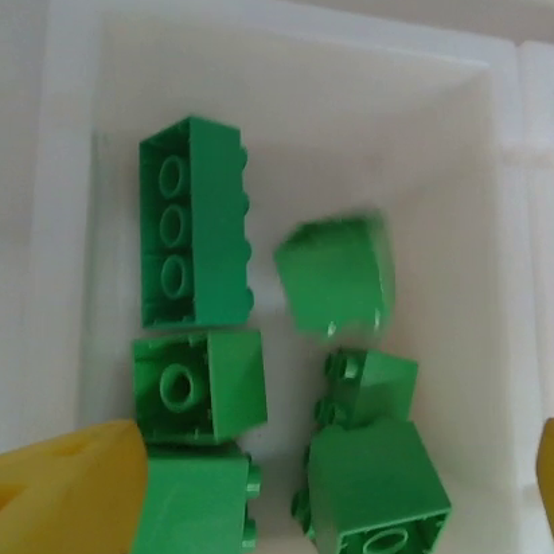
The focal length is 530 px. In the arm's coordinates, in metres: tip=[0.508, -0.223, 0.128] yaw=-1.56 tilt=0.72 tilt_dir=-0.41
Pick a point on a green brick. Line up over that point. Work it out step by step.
Green brick: pixel (194, 205)
Going straight down, the gripper lands at: (258, 409)
Offset right in the image ≈ -0.022 m
Offset up in the image ≈ 0.060 m
Image right, in the arm's axes = (cos(yaw), sin(yaw)) = (cos(-1.56), sin(-1.56)) = (0.011, -1.000)
Image up, in the arm's axes = (-sin(yaw), cos(yaw)) = (1.000, 0.011)
Move = offset right × image right + offset up × image up = -0.022 × (0.011, -1.000) + 0.060 × (1.000, 0.011) = (0.060, 0.023) m
Target = tip + move = (0.508, -0.223) + (0.060, 0.023) = (0.568, -0.200) m
Distance to move = √(0.060² + 0.023²) = 0.064 m
Lined up before moving (within 0.02 m)? 0.064 ≥ 0.02, so no
